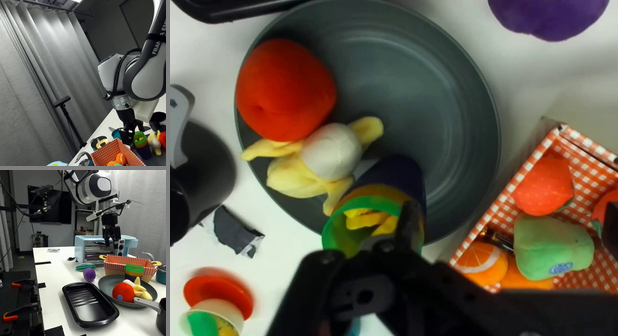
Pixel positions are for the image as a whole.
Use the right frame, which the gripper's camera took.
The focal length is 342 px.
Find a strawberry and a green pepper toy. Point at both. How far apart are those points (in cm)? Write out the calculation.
Strawberry: at (545, 187), depth: about 30.0 cm
Green pepper toy: at (551, 245), depth: about 31.9 cm
Gap across the image: about 5.6 cm
Depth gap = 31.9 - 30.0 = 1.9 cm
Distance = sqrt(gap across the image^2 + depth gap^2) = sqrt(5.6^2 + 1.9^2) = 5.9 cm
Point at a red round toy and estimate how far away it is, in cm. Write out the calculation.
Position in the image: (286, 88)
Opposite edges: (253, 130), (312, 54)
Apparent size = sqrt((312 - 253)^2 + (130 - 54)^2) = 96 px
Real size: about 7.9 cm
Distance from the camera = focal length * real size / apparent size = 342 * 7.9 / 96 = 28.1 cm
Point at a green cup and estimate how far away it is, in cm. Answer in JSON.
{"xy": [332, 233], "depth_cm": 27.7}
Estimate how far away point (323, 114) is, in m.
0.300
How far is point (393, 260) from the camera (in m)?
0.109
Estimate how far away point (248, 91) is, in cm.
26.3
